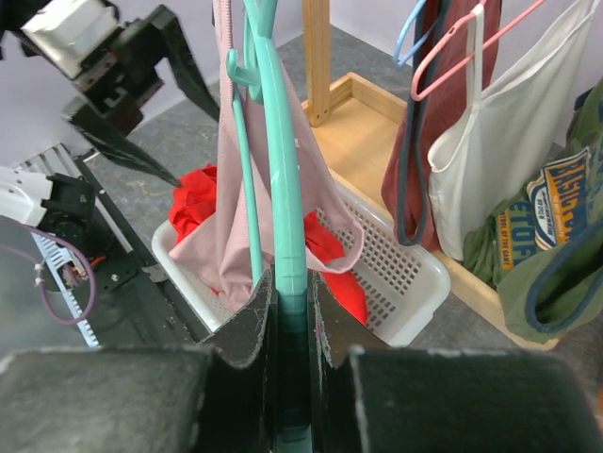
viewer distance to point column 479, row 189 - 45.7cm
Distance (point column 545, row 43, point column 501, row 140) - 10.5cm
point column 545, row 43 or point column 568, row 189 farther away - point column 568, row 189
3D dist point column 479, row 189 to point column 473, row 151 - 8.6cm
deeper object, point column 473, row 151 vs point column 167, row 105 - point column 167, row 105
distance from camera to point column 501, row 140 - 43.3cm
